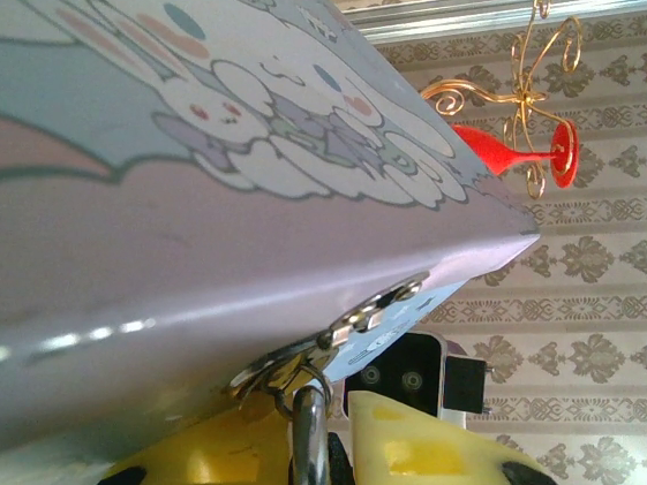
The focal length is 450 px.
1. Could you work out the distance between the point at 239,106 and the black bracket located at 414,377? No need to be exact.
15 centimeters
2. Could you work out the distance between the point at 272,433 and the point at 278,330? No need to be exact.
2 centimeters
3. Could you work out the distance between the point at 255,67 and the point at 626,470? No need to be exact.
75 centimeters
